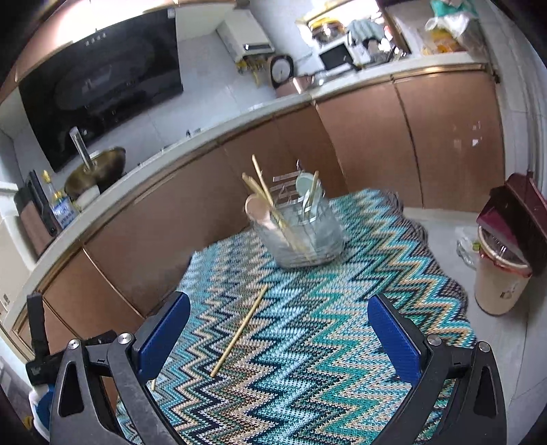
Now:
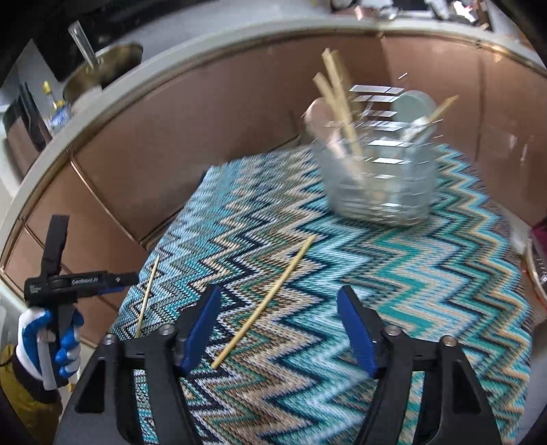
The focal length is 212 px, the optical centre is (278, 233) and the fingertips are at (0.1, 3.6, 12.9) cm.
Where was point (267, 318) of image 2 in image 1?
[243, 360]
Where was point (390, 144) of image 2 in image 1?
[297, 213]
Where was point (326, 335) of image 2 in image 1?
[280, 364]
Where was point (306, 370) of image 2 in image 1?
[270, 389]
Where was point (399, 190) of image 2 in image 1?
[312, 239]
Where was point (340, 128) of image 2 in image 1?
[269, 210]
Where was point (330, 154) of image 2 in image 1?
[267, 229]
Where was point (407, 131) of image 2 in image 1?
[304, 201]
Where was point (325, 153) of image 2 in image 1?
[264, 229]
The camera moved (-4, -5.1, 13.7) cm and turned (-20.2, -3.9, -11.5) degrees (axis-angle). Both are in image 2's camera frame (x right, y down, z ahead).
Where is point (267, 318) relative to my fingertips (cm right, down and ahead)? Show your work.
In image 1: (243, 360)
Lens distortion: too large to triangulate
Estimated depth ≈ 22.1 cm
Right of the camera ≈ -1.1 cm
Down from the camera ≈ 9.4 cm
From the fingertips = (right, down, depth) - fingertips = (-1.1, 9.4, 22.1) - (0.1, 3.6, 12.9) = (-1.2, 5.8, 9.2) cm
Between the fingers? no
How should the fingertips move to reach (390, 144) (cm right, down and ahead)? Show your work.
In image 1: (297, 213)
Lens distortion: too large to triangulate
Estimated depth ≈ 17.0 cm
Right of the camera ≈ 10.8 cm
Down from the camera ≈ -8.5 cm
From the fingertips = (right, down, depth) - fingertips = (10.8, -8.5, 17.0) - (0.1, 3.6, 12.9) = (10.7, -12.1, 4.1) cm
Between the fingers? no
